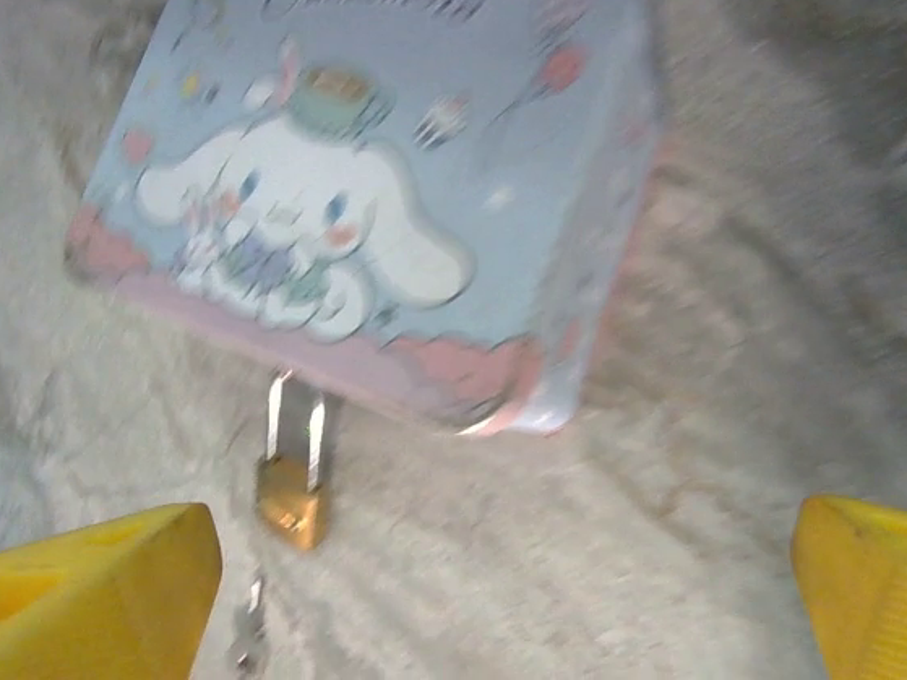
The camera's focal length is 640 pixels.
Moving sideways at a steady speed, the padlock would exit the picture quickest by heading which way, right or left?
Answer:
Left
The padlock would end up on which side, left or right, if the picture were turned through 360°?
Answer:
Left
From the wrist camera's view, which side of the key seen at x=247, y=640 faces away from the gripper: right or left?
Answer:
Left
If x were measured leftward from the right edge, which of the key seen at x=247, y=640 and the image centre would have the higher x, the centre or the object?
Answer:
The object
